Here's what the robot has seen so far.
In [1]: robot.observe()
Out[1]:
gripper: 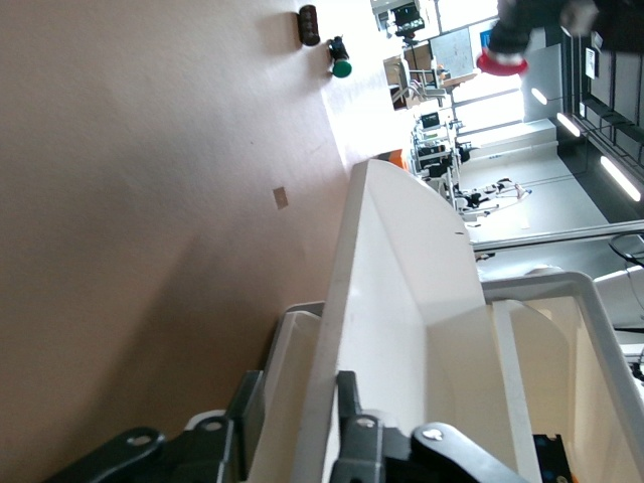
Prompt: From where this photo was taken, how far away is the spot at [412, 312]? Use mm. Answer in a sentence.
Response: The spot at [412, 312] is at a depth of 356 millimetres.

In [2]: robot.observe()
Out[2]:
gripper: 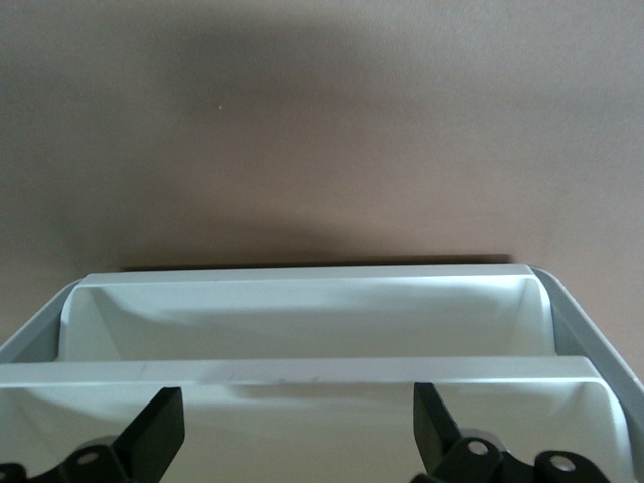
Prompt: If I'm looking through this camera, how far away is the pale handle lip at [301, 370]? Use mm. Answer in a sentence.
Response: The depth of the pale handle lip at [301, 370] is 159 millimetres.

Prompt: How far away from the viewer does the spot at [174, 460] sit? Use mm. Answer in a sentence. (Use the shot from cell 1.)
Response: Measured from the camera, the spot at [174, 460] is 109 millimetres away.

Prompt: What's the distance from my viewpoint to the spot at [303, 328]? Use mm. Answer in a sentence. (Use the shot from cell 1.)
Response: Seen from the camera, the spot at [303, 328] lies at a depth of 404 millimetres.

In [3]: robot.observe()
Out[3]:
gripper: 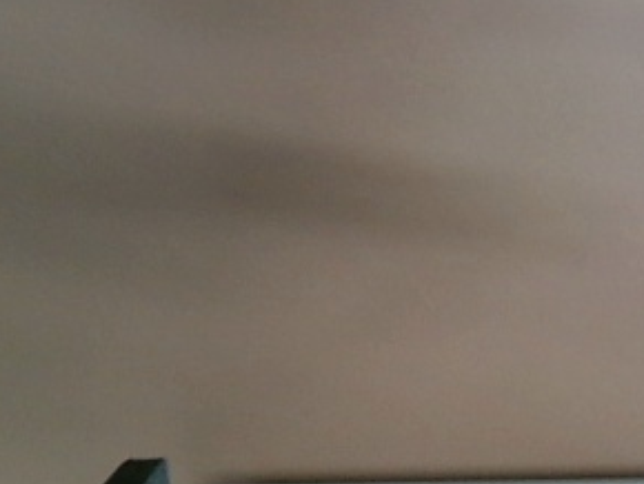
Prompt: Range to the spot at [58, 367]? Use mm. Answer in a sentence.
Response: The z-distance from the camera to the spot at [58, 367] is 402 millimetres.

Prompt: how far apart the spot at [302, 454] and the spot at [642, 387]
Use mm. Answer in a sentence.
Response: The Euclidean distance from the spot at [302, 454] to the spot at [642, 387] measures 154 millimetres.

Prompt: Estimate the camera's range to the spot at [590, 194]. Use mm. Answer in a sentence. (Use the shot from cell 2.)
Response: The spot at [590, 194] has a depth from the camera of 200 millimetres.

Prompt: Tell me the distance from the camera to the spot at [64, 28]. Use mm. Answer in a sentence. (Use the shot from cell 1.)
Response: The image puts the spot at [64, 28] at a depth of 235 millimetres.

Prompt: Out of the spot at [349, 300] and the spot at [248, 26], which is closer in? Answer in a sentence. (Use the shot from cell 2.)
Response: Weighing the spot at [349, 300] against the spot at [248, 26] for camera distance, the nearer is the spot at [248, 26].

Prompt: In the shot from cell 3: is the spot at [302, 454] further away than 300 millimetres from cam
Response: Yep

